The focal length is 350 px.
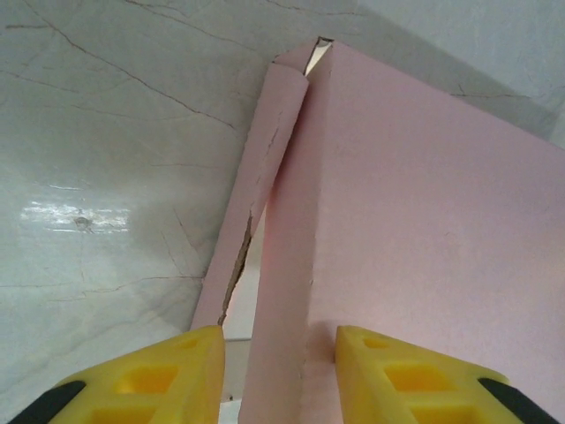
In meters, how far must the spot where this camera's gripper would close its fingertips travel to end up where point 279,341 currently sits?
0.011

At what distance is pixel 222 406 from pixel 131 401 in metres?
0.160

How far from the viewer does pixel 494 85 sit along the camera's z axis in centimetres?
16.9

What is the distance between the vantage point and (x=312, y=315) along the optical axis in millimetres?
92

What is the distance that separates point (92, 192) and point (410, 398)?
11.0cm

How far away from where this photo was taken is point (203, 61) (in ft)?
0.366

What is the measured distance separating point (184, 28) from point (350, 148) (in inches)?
2.46

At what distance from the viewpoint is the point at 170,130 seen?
0.385 ft

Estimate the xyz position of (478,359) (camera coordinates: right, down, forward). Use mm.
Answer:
(75, 55, 129)

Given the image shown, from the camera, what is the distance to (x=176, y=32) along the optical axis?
0.105 meters

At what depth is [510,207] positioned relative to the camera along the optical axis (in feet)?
0.446

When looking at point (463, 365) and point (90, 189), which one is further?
point (90, 189)

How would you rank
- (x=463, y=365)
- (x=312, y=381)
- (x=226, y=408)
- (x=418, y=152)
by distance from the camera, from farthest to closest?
(x=226, y=408), (x=418, y=152), (x=312, y=381), (x=463, y=365)

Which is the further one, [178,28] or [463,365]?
[178,28]

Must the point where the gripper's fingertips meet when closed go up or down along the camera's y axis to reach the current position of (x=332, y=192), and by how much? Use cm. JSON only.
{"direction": "up", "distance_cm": 4.1}

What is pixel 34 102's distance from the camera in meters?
0.099

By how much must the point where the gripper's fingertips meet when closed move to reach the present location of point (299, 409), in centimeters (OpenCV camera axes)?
(0.5, 1.6, -0.4)

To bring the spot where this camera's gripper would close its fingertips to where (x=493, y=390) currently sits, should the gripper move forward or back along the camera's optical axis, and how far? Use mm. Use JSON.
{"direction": "back", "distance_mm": 34}

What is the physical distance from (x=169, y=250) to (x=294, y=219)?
0.059 meters

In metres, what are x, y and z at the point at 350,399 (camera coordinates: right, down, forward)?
(0.016, 0.042, 0.077)

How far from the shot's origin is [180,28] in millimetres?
105

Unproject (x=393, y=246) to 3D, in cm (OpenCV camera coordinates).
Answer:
(3.6, 1.0, 10.8)

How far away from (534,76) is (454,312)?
13.9 cm

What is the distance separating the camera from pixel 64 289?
12.8cm

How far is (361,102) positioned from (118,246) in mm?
99

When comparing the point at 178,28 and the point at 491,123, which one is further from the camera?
the point at 491,123

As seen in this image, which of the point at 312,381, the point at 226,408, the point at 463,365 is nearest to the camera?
the point at 463,365
